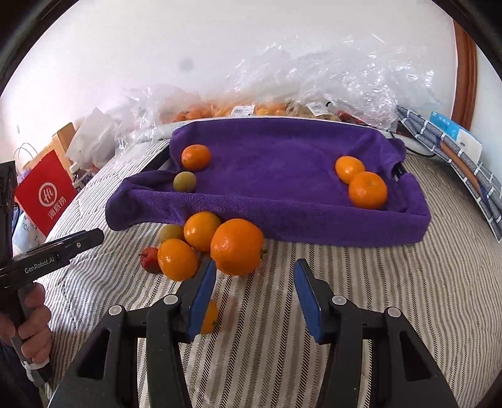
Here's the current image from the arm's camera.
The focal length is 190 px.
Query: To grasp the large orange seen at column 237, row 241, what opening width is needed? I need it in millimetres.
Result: 35 mm
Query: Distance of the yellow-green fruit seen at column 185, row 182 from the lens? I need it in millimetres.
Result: 207 mm
